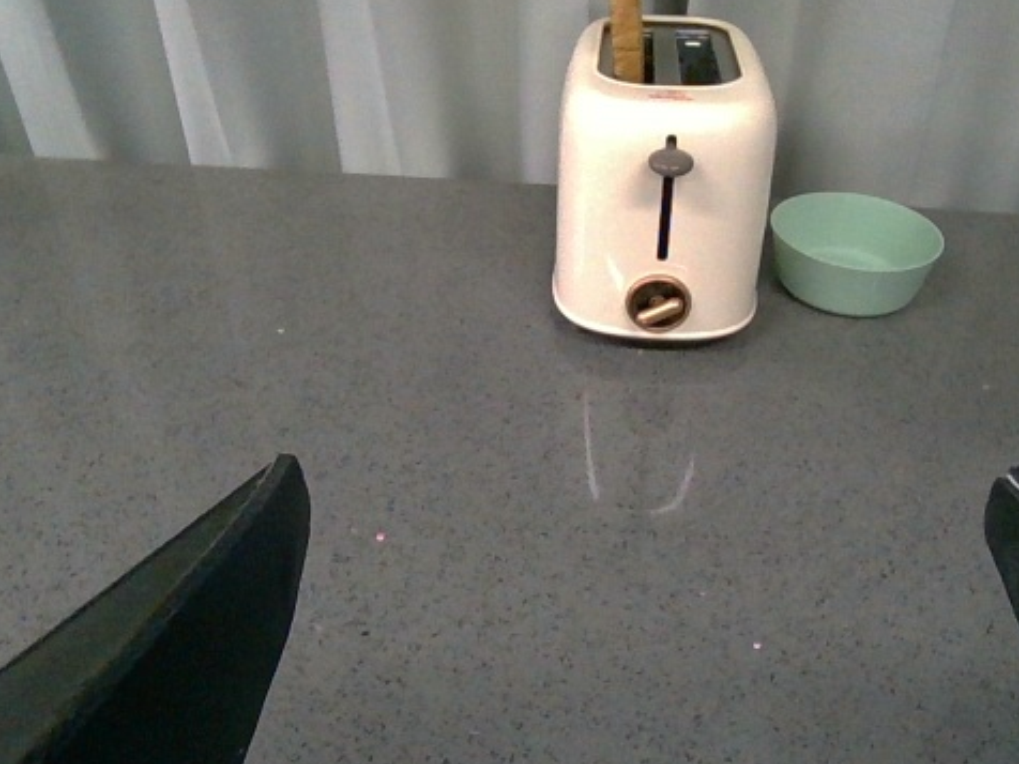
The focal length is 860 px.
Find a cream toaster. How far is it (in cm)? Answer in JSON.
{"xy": [666, 155], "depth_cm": 45.9}
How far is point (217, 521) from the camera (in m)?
0.09
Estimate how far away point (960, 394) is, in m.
0.52
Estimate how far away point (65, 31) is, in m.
0.75
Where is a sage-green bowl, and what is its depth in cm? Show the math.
Pixel: (887, 240)
Endpoints: (776, 254), (940, 254)
Apparent span = 940 - 776 = 164 px
True span: about 11.3 cm
Depth = focal length * true span / apparent span = 860 * 11.3 / 164 = 59.3 cm
